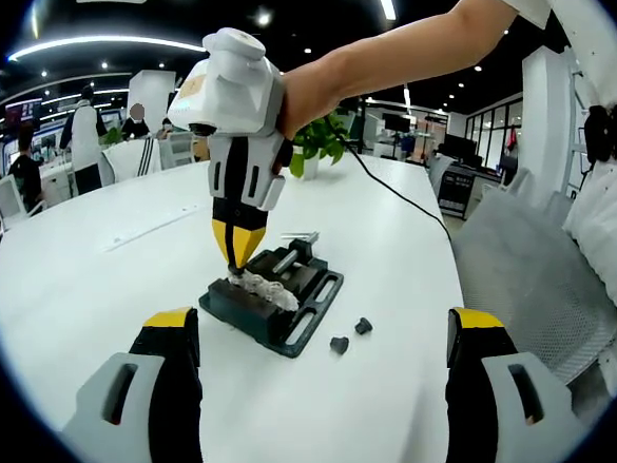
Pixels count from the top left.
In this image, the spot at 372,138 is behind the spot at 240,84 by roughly 524.1 centimeters.
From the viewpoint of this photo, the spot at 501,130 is 295.3 centimeters away.
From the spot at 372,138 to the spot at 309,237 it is 583.1 centimeters.
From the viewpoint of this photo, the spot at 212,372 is 16.5 centimeters away.
